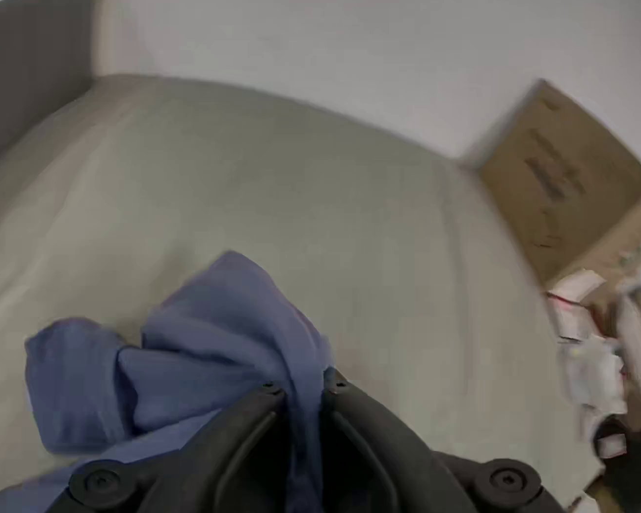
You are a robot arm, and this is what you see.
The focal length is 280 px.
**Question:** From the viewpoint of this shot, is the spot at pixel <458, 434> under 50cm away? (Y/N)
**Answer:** Y

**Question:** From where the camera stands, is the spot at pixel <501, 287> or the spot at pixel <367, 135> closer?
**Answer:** The spot at pixel <501, 287>

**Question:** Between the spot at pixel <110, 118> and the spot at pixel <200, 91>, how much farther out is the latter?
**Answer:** Roughly 20.2cm

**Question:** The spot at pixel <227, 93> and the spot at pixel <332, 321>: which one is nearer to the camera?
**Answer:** The spot at pixel <332, 321>

